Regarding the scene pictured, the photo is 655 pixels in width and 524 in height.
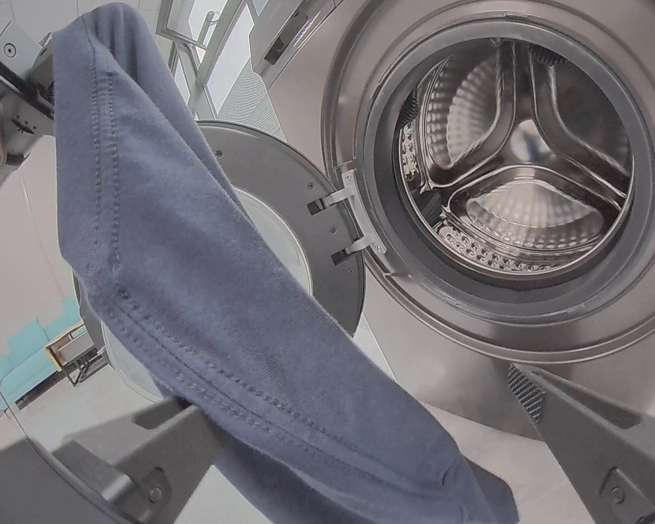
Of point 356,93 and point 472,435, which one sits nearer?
point 356,93

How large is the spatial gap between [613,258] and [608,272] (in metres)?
0.014

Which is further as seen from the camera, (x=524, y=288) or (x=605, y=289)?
(x=524, y=288)

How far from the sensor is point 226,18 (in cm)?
145.0

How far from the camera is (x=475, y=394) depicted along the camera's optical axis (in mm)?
374

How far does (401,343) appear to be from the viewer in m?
0.461

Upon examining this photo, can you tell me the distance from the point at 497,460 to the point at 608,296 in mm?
370

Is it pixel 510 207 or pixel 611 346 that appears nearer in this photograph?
pixel 611 346

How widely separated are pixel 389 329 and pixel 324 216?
0.820 feet

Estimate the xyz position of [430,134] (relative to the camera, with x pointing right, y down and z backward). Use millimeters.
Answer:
(227, -291, -519)

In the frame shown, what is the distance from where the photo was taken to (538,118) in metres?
0.309

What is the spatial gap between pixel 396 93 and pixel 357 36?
0.083 m

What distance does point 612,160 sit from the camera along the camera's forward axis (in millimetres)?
250

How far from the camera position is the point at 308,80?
0.312 meters

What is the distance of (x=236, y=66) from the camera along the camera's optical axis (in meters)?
1.651

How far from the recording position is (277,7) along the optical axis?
273 mm

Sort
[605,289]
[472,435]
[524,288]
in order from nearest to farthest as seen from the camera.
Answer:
[605,289], [524,288], [472,435]

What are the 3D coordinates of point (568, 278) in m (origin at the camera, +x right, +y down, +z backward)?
(0.272, 0.026, -0.222)

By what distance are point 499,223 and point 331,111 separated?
1.372ft

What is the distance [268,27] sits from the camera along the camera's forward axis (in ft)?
0.998

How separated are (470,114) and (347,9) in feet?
1.105

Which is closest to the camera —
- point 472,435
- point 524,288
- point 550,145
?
point 524,288

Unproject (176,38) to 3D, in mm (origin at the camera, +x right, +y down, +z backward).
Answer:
(-1683, -2187, -1980)
